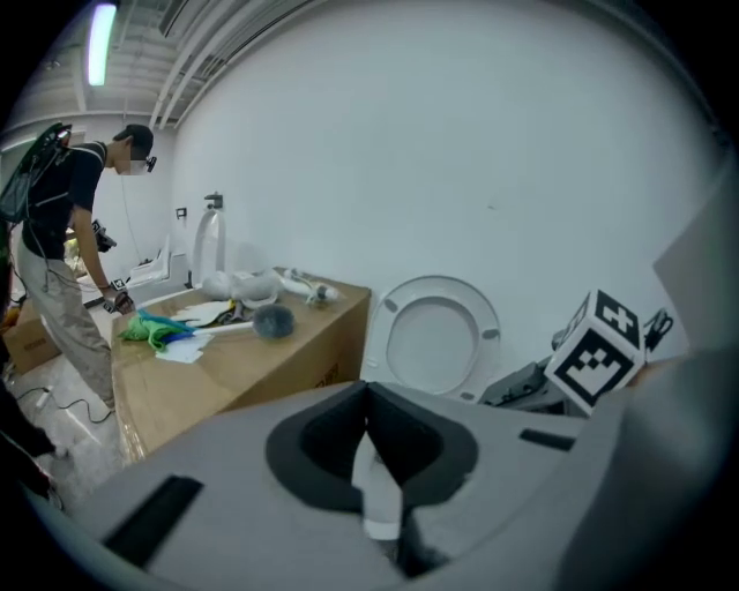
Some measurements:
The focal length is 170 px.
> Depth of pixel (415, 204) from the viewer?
The distance from the camera to pixel (415, 204) is 22.5 inches.
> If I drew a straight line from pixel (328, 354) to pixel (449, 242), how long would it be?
Measured in 3D, the distance from pixel (328, 354) to pixel (449, 242) is 21.6 inches.
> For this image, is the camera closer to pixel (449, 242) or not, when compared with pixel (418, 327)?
no
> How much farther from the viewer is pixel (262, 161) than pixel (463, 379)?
Relative to pixel (463, 379), pixel (262, 161) is further back by 14.0 inches.
